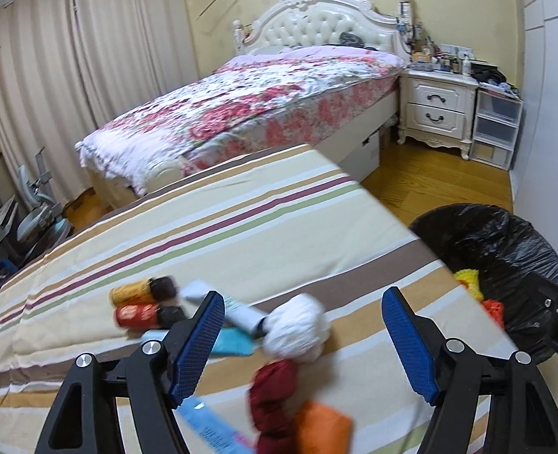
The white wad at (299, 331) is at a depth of 5.6in.
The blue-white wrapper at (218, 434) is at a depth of 5.0in.
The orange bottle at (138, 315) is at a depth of 7.5in.
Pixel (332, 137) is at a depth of 39.8in.
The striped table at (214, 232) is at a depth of 11.2in.
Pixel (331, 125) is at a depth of 38.2in.
